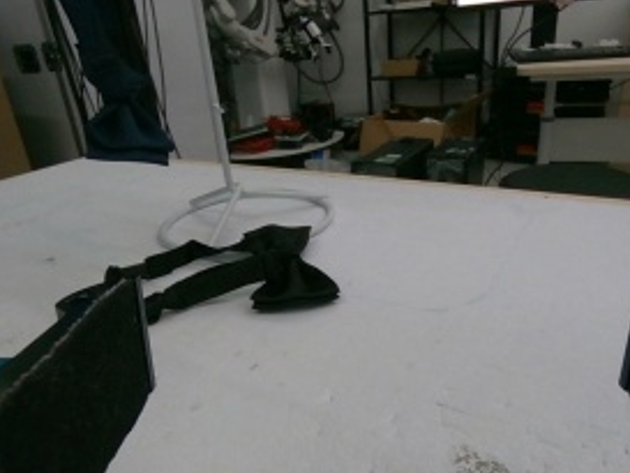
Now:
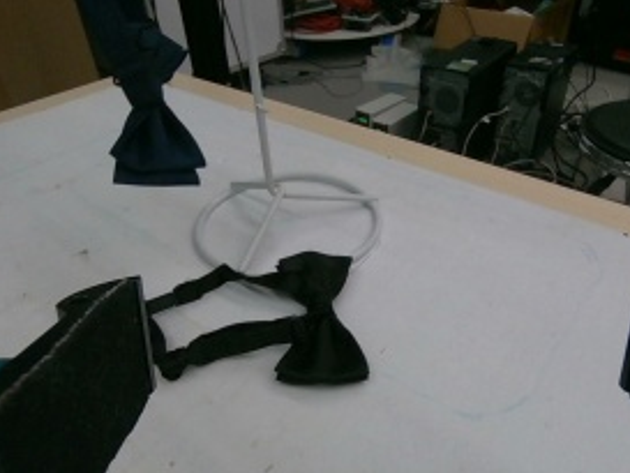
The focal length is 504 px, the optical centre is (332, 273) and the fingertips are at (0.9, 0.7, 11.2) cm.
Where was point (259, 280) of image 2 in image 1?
[226, 249]
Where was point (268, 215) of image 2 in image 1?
[227, 213]
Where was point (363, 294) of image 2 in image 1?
[325, 253]
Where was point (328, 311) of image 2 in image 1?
[295, 254]
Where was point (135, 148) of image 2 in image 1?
[104, 132]
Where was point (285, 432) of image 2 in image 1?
[266, 342]
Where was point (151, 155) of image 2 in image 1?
[120, 137]
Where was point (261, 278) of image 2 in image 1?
[228, 247]
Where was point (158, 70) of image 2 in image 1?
[127, 62]
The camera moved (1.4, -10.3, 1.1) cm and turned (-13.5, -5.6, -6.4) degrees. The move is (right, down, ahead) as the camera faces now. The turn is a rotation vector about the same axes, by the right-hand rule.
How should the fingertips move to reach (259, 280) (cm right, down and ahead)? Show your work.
Same point in image 1: (226, 249)
Lens distortion: small
With the camera's turn undone = (226, 249) rotated by (13.5, 5.6, 6.4) degrees = (283, 118)
Disparity in y = 118 - 280 = -162 px
Pixels from centre = 118 - 273 = -155 px
Depth = (focal length · move down - pixels from centre · move ahead) / disparity = (504 · (-10.3) - (-155) · 1.1) / (-162) = (-5191.2 - (-170.5)) / (-162) = -5020.7 / (-162) = 31.0 cm
Right of the camera = (x - centre x) · depth / focal length = (259 - 332) · 31.0 / 504 = -4.5 cm
Down from the camera = (y - centre y) · depth / focal length = (280 - 273) · 31.0 / 504 = 0.4 cm
Offset = (right, down, depth) - fingertips = (-4.5, 0.4, 31.0) - (0.9, 0.7, 11.2) = (-5.4, -0.3, 19.8) cm
If I closed now, would that point be between the fingertips? no
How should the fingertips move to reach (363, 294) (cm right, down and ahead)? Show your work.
Same point in image 1: (325, 253)
Lens distortion: small
With the camera's turn undone = (325, 253) rotated by (13.5, 5.6, 6.4) degrees = (384, 133)
Disparity in y = 133 - 294 = -161 px
Pixels from centre = 133 - 273 = -140 px
Depth = (focal length · move down - pixels from centre · move ahead) / disparity = (504 · (-10.3) - (-140) · 1.1) / (-161) = (-5191.2 - (-154)) / (-161) = -5037.2 / (-161) = 31.3 cm
Right of the camera = (x - centre x) · depth / focal length = (363 - 332) · 31.3 / 504 = 1.9 cm
Down from the camera = (y - centre y) · depth / focal length = (294 - 273) · 31.3 / 504 = 1.3 cm
Offset = (right, down, depth) - fingertips = (1.9, 1.3, 31.3) - (0.9, 0.7, 11.2) = (1.0, 0.6, 20.1) cm
If I closed now, would that point be between the fingertips? no
